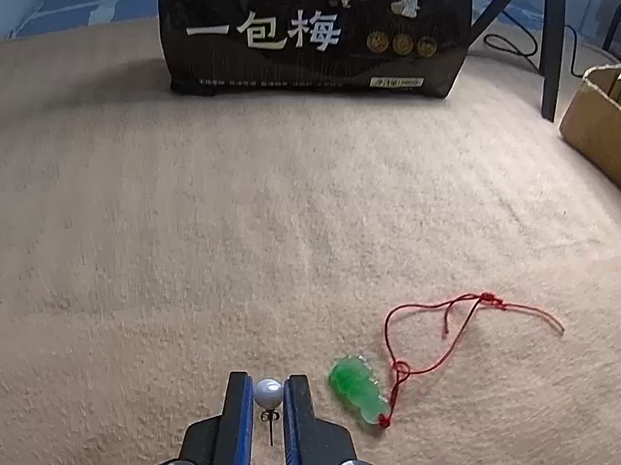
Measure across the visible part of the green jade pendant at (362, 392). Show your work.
True size ~ 2.9 cm
Opposite edges: (338, 360), (380, 416)
Size in the image = sqrt((380 - 338)**2 + (416 - 360)**2) = 70 px
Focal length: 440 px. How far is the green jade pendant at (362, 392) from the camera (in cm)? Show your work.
Depth = focal length * true size / size in the image = 440 * 2.9 / 70 = 18.2 cm
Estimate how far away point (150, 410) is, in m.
0.163
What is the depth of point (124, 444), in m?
0.154
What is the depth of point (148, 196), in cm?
23.6
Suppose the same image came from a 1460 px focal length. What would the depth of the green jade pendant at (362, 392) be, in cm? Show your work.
Depth = focal length * true size / size in the image = 1460 * 2.9 / 70 = 60.5 cm
